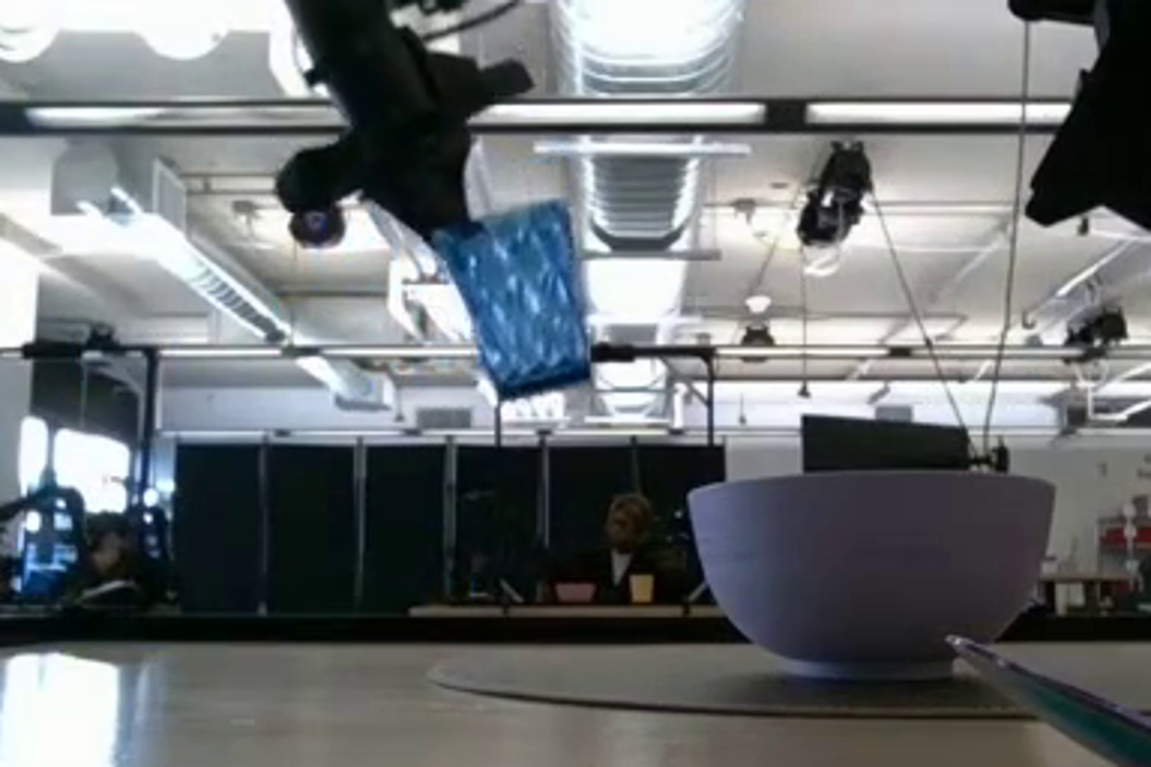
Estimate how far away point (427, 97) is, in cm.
60.8
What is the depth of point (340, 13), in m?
0.573
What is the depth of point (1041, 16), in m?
0.411
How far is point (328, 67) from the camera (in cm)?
58.8
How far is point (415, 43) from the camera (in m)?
0.613
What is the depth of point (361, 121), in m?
0.597
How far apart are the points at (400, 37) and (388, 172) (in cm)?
8.0
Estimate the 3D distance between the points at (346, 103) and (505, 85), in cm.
10.4
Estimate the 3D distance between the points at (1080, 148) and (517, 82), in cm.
34.0
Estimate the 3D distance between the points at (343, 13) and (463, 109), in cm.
9.7
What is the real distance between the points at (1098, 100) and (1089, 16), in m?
0.086
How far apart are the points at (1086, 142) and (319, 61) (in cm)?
44.2
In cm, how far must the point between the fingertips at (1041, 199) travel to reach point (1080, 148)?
2.1
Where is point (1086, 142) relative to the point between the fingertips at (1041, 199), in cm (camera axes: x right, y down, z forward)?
1.0, -1.6, -1.4
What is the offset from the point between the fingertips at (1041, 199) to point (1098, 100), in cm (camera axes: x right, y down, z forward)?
1.4, -3.1, -1.4
